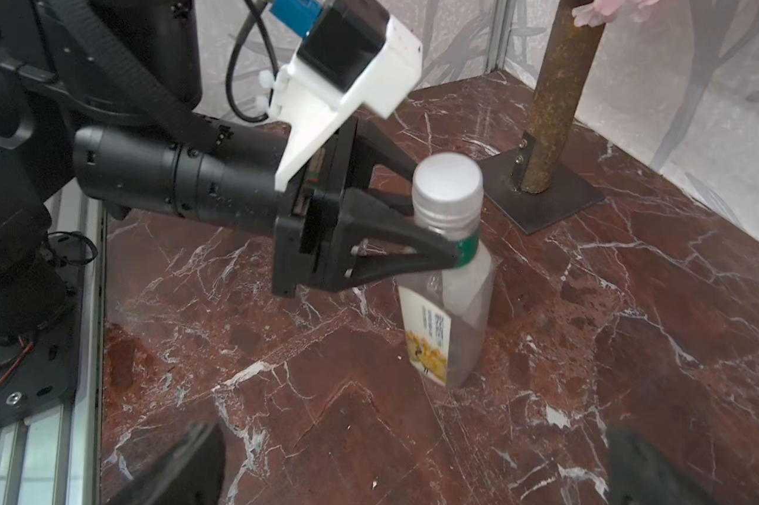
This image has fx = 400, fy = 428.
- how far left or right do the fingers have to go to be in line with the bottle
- right 21 millimetres
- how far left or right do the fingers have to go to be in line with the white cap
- right 20 millimetres
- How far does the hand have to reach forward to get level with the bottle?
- 155 millimetres
